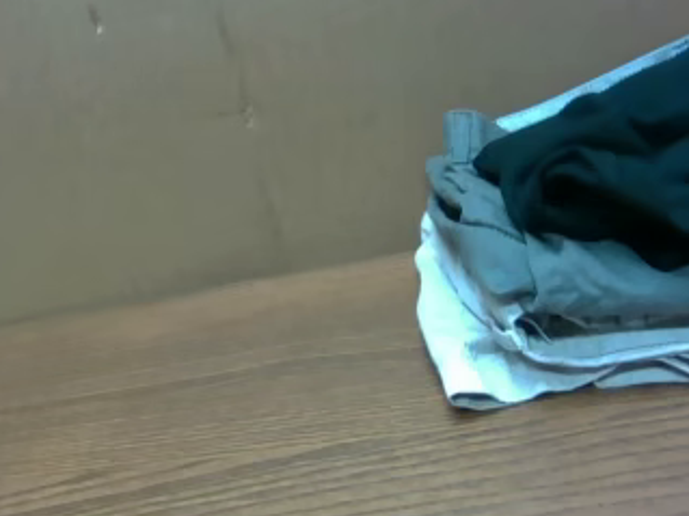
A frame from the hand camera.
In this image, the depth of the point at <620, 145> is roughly 46.8 centimeters.
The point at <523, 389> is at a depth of 41.3 centimeters.
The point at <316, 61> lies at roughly 59.6 centimeters from the camera.
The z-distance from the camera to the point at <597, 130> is 47.4 centimeters.
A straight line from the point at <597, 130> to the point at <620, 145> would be 1.7 centimeters long.
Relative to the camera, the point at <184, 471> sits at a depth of 40.5 centimeters.
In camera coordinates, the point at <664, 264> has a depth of 38.6 centimeters.
